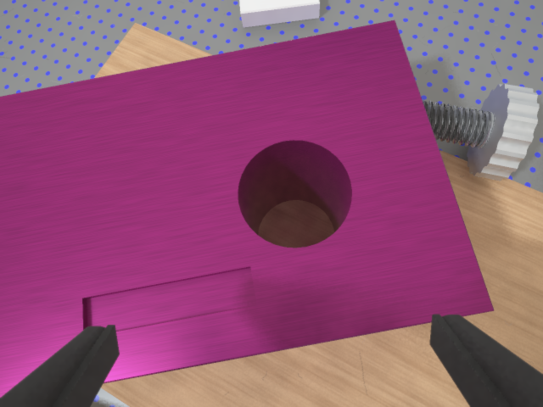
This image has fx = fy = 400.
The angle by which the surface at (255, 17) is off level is 90°.
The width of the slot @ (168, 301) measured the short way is 1.4 centimeters.
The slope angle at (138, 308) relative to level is 0°.
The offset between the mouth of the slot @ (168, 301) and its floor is 0.3 centimeters.
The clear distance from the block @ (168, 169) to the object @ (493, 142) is 0.6 centimeters.
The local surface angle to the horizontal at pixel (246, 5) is 0°.
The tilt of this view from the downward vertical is 18°.
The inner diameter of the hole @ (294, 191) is 4.3 centimeters.
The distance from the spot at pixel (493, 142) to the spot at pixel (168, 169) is 15.4 centimeters.
